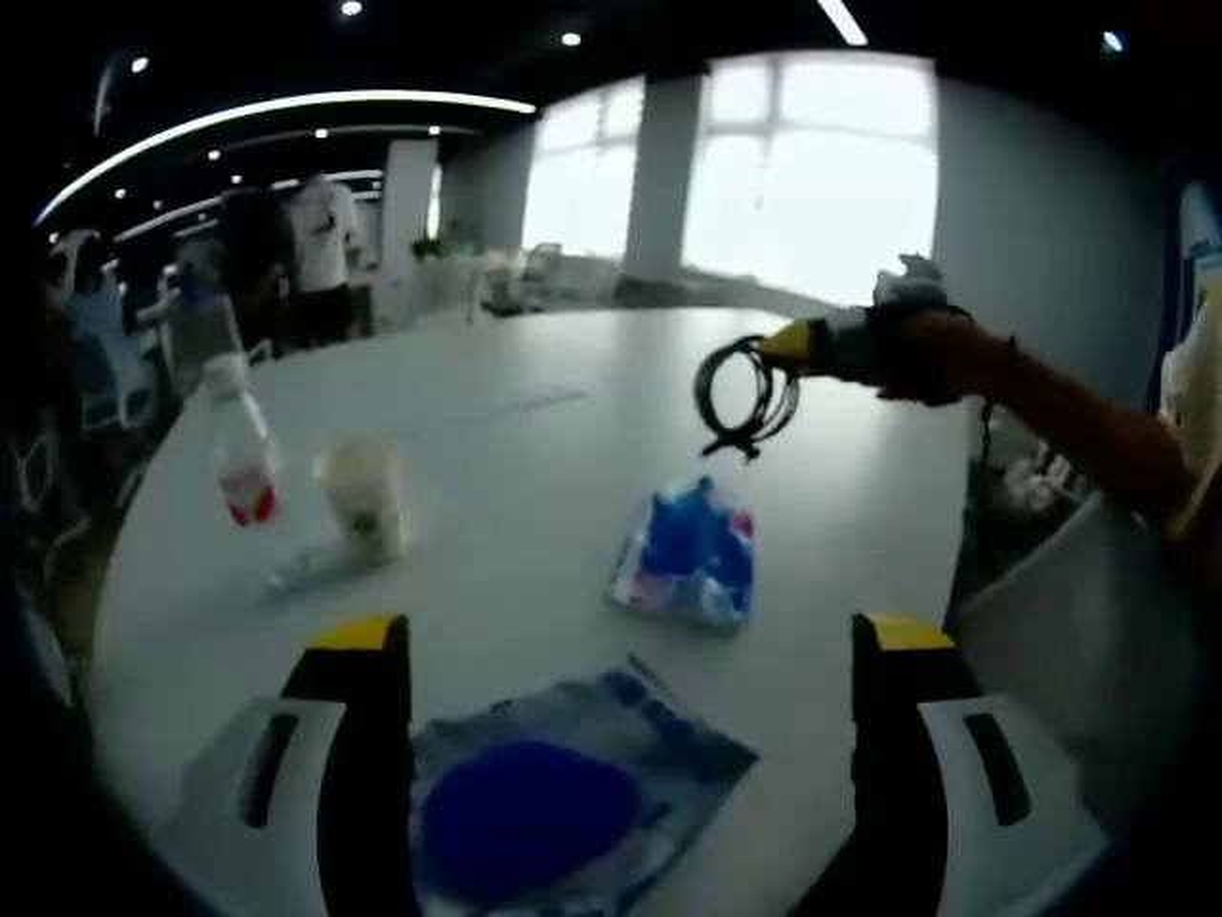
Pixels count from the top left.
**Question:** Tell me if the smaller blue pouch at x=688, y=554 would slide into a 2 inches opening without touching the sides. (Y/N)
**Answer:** N

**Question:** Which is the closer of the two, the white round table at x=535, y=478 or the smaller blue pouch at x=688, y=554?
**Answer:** smaller blue pouch

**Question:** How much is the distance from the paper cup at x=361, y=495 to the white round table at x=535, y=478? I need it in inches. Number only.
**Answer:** 7.5

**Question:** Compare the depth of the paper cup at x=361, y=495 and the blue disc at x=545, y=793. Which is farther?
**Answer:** paper cup

